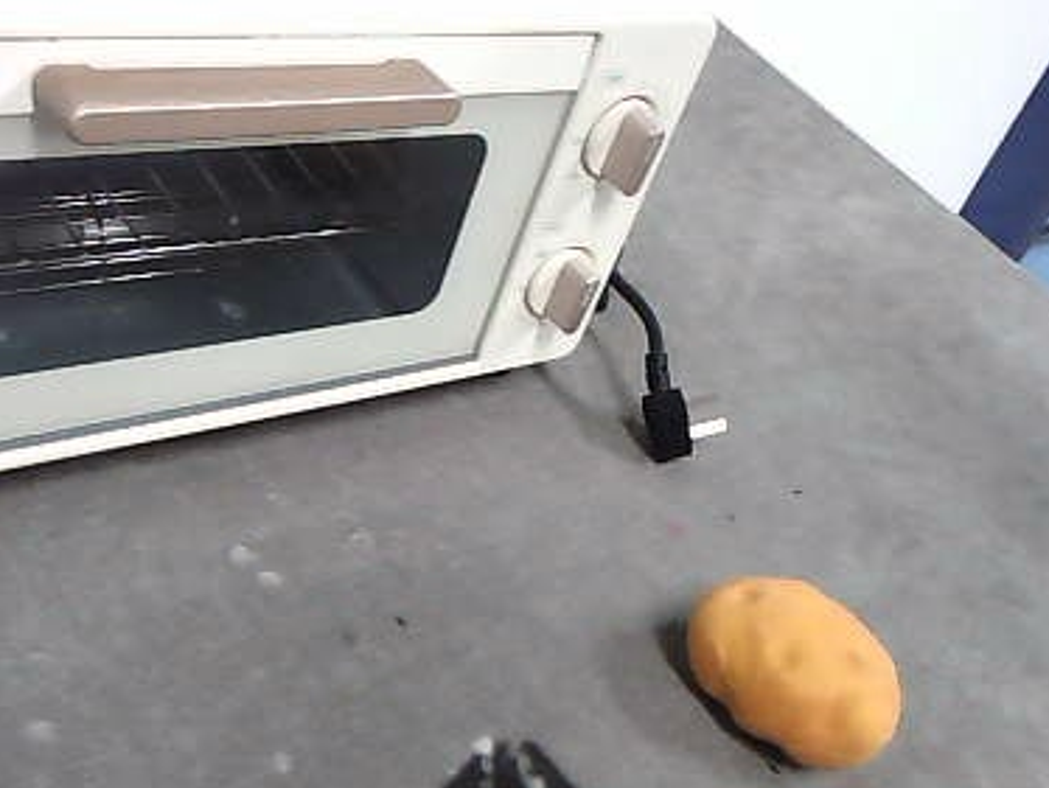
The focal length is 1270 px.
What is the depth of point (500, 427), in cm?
62.3
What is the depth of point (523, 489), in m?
0.597
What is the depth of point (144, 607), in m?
0.483
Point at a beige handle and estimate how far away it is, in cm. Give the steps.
Pixel: (259, 99)
Edge pixels: (37, 105), (458, 98)
Size in pixels = √((458 − 37)² + (105 − 98)²) = 421 px
Real size ≈ 13.3 cm
Depth = focal length × real size / size in pixels = 1270 × 13.3 / 421 = 40.1 cm
